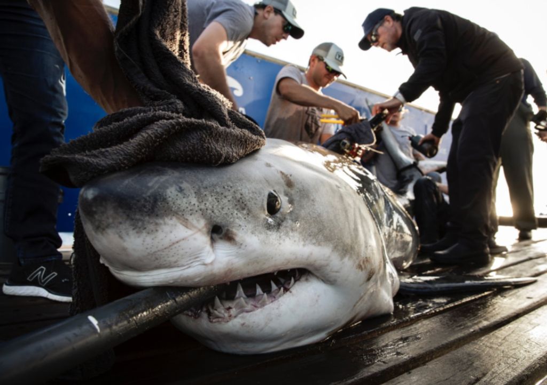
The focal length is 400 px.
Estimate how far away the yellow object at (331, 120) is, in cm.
373.2
